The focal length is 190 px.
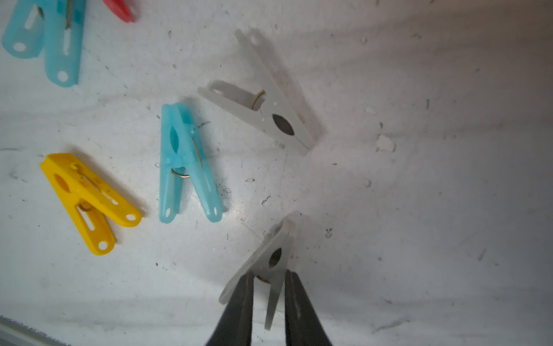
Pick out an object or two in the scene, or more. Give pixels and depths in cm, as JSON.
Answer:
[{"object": "teal clothespin", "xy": [185, 162], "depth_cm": 9.2}, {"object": "grey clothespin", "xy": [273, 255], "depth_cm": 9.8}, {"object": "yellow clothespin", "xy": [87, 198], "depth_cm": 10.1}]

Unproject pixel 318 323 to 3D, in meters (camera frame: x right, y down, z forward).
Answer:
(0.016, 0.046, 0.064)

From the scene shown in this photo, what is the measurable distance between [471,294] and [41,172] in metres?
0.24

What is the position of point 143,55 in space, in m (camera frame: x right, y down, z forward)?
(-0.063, -0.054, 0.096)

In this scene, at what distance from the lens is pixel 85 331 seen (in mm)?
132

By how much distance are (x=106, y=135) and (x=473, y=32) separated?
0.584 ft

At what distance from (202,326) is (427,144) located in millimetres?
154

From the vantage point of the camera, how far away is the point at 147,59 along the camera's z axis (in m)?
0.10

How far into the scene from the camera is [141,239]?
0.375ft

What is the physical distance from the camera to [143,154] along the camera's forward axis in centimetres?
10.5

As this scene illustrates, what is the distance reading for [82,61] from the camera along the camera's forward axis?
101mm

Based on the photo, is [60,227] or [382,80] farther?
[60,227]

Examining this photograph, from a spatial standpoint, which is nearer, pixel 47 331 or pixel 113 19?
pixel 113 19

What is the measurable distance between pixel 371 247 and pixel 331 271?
0.02 meters

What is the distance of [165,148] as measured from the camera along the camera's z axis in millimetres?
92

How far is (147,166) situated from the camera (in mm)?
106

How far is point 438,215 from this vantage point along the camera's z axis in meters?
0.09
